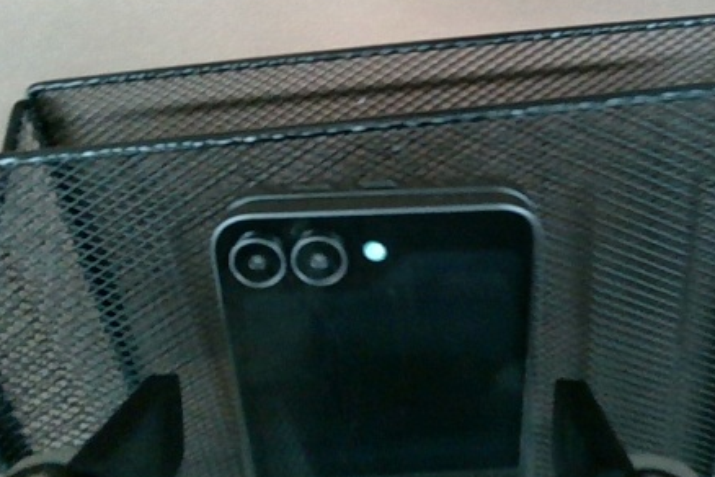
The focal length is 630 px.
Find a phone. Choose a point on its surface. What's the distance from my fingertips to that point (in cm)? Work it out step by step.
Where the fingertips would meet: at (373, 394), depth ≈ 16.4 cm
Phone: at (376, 307), depth ≈ 14.4 cm
Forward = object depth − fingertip depth = 14.4 − 16.4 = -2.0 cm
Right of the fingertips ≈ 0.2 cm
Down from the fingertips ≈ -2.7 cm
Total distance = √(forward² + right² + down²) = √((-2.0)² + 0.2² + (-2.7)²) = 3.4 cm
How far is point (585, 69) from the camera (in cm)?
20.7
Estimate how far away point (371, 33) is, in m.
0.20
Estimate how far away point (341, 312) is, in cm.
14.4
